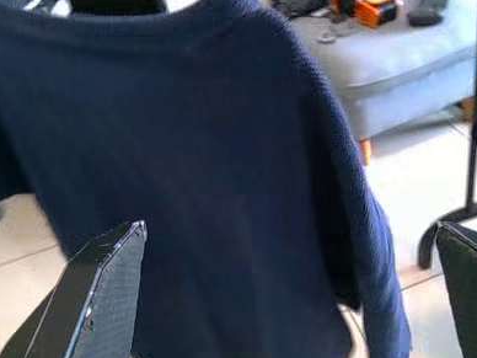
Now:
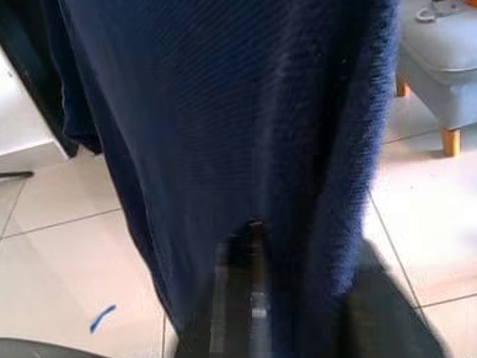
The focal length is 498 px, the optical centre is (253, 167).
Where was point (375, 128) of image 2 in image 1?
moved
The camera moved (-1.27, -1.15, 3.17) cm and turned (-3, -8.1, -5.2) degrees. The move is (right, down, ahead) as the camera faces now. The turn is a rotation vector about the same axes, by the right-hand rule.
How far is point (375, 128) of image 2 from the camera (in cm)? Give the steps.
Match in image 1: it moved, so can't triangulate
Estimated depth ≈ 6.7 cm
